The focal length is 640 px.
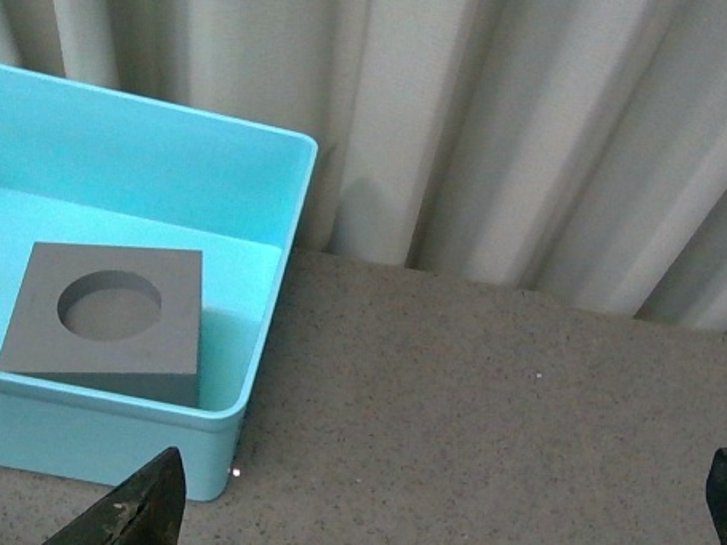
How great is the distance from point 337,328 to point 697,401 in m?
0.286

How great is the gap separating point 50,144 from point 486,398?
0.359 meters

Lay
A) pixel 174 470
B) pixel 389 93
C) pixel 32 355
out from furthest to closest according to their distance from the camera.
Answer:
pixel 389 93 > pixel 32 355 > pixel 174 470

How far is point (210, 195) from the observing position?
48.3 cm

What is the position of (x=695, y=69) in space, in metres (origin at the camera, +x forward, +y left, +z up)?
(0.446, -0.232, 0.141)

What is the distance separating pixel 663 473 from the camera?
421mm

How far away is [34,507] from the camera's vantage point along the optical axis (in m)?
0.325

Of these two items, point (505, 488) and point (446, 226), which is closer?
point (505, 488)

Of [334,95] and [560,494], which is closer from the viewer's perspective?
[560,494]

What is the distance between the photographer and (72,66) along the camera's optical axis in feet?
1.434

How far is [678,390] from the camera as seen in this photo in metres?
0.484

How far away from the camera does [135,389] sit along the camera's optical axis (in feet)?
1.017

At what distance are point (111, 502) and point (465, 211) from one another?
0.467m

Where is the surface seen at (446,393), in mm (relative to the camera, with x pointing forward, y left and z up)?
(436, -58, -85)

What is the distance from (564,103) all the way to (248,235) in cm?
25.1

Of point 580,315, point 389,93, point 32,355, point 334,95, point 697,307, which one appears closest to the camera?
point 32,355

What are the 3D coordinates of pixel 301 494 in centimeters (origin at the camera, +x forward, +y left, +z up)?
(35.9, 3.6, -12.8)

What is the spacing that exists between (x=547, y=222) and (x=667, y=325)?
149 millimetres

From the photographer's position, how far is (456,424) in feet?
1.370

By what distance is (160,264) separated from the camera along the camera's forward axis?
36.0cm

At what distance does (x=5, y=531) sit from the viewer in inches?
12.34

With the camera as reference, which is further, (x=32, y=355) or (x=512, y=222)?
(x=512, y=222)

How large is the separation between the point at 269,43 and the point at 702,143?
313 millimetres
